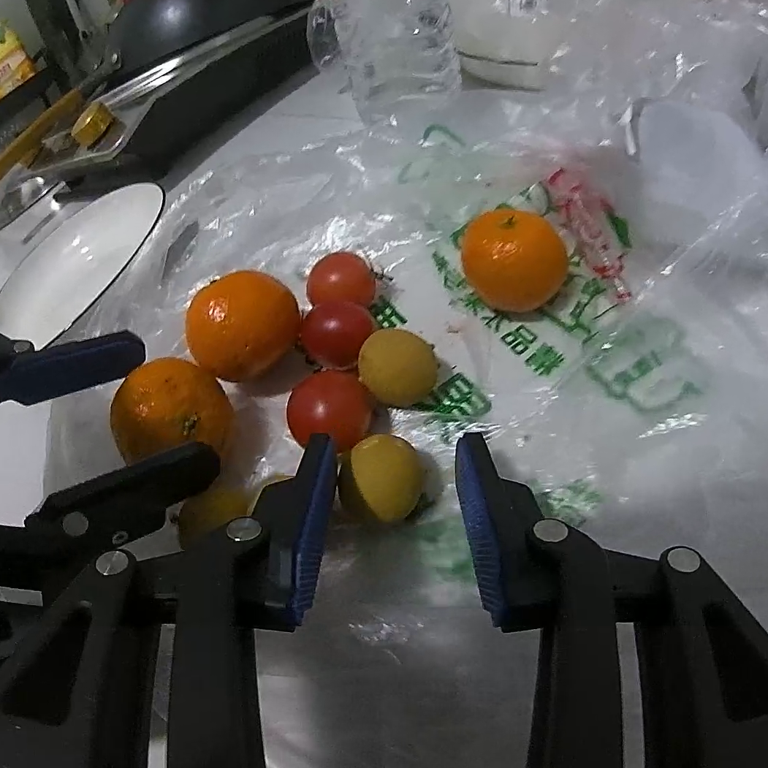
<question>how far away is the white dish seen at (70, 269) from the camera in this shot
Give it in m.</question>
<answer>0.283</answer>
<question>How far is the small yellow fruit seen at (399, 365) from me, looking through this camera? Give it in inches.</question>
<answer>5.5</answer>
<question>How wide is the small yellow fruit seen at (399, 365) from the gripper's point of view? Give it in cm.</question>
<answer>2.5</answer>
